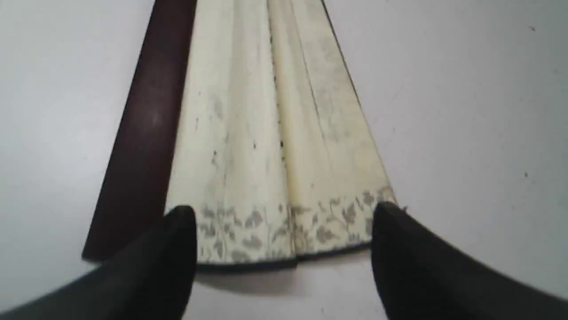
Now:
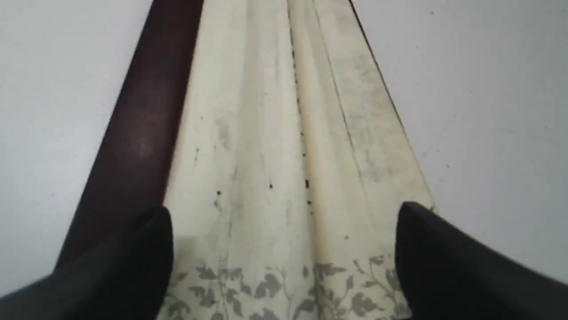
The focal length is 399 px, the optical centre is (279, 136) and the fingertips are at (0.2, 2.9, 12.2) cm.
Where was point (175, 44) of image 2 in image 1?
[175, 29]
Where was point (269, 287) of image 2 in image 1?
[255, 220]
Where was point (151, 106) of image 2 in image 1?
[160, 84]
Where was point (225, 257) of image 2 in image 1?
[221, 200]
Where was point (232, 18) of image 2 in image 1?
[221, 8]
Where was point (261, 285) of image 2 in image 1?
[248, 218]
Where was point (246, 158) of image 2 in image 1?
[235, 125]
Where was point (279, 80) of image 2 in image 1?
[260, 62]
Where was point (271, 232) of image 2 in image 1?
[255, 181]
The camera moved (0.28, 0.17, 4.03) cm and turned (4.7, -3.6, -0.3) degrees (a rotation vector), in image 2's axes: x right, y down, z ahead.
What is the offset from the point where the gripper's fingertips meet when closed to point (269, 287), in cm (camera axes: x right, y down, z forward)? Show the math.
Same point in image 1: (255, 220)
Lens distortion: small
Corrected for the turn = (255, 220) rotated by (-4.7, 3.6, 0.3) degrees = (279, 255)
Shift in y = 255 - 287 = -32 px
Pixels from centre = 255 - 136 = 119 px
Depth = (focal length * move down - pixels from centre * move ahead) / shift = (399 * 0.17 - 119 * 4.03) / (-32) = (67.83 - 479.57) / (-32) = -411.74 / (-32) = 12.9 cm
Right of the camera = (x - centre x) * depth / focal length = (269 - 279) * 12.9 / 399 = -0.3 cm
Down from the camera = (y - centre y) * depth / focal length = (287 - 136) * 12.9 / 399 = 4.9 cm
Offset = (right, down, depth) - fingertips = (-0.3, 4.9, 12.9) - (0.2, 2.9, 12.2) = (-0.5, 2.0, 0.7) cm
Would the fingertips close on that exact spot? no
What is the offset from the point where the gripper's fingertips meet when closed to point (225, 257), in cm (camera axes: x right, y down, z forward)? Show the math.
Same point in image 1: (221, 200)
Lens distortion: small
Corrected for the turn = (221, 200) rotated by (-4.7, 3.6, 0.3) degrees = (245, 233)
Shift in y = 233 - 257 = -24 px
Pixels from centre = 233 - 136 = 97 px
Depth = (focal length * move down - pixels from centre * move ahead) / shift = (399 * 0.17 - 97 * 4.03) / (-24) = (67.83 - 390.91) / (-24) = -323.08 / (-24) = 13.5 cm
Right of the camera = (x - centre x) * depth / focal length = (225 - 279) * 13.5 / 399 = -1.8 cm
Down from the camera = (y - centre y) * depth / focal length = (257 - 136) * 13.5 / 399 = 4.1 cm
Offset = (right, down, depth) - fingertips = (-1.8, 4.1, 13.5) - (0.2, 2.9, 12.2) = (-2.0, 1.2, 1.3) cm
Would the fingertips close on that exact spot? maybe
